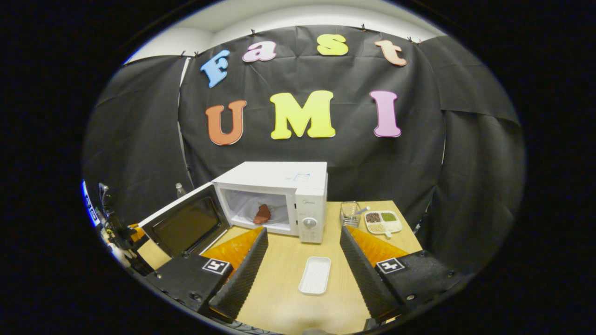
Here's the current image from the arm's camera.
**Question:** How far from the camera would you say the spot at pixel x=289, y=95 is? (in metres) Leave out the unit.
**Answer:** 0.753

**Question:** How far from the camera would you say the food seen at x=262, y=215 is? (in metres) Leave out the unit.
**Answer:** 0.607

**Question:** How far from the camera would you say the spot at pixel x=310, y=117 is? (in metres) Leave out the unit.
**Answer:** 0.775

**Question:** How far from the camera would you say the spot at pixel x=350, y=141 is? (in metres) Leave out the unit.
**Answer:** 0.761

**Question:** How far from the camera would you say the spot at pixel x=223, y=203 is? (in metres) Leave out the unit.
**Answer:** 0.520

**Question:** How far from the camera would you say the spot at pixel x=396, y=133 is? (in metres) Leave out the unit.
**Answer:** 0.678

